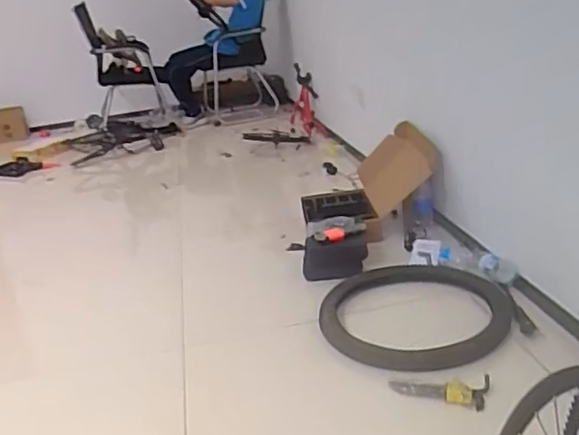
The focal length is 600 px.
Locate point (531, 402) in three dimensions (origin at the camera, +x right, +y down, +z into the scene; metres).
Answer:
(0.319, 0.244, 0.790)

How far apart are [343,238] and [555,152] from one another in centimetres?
108.6

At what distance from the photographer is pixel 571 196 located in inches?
93.77

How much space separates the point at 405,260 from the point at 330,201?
51.1 centimetres

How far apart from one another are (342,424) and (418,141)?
1179 mm

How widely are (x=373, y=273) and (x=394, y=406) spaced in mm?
556

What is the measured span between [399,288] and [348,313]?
179 millimetres

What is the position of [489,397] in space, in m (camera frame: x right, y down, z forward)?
(0.413, 0.371, 1.236)

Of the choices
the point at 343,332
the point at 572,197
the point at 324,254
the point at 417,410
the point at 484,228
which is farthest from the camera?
the point at 484,228

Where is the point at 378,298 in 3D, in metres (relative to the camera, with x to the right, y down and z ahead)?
(0.254, 0.230, 1.700)

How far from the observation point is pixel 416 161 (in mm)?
2178

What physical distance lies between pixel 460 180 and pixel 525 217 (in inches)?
12.53

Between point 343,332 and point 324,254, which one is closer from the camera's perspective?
point 343,332

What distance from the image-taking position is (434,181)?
2121mm

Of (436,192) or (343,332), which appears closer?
(343,332)

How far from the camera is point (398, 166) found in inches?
88.50

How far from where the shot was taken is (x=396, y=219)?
7.642ft

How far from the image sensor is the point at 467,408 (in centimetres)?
123.4

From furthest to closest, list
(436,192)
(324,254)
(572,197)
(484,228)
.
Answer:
(484,228)
(572,197)
(436,192)
(324,254)

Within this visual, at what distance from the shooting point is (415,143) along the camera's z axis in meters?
2.200

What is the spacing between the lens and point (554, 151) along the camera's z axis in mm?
2381

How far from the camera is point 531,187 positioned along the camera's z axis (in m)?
2.543
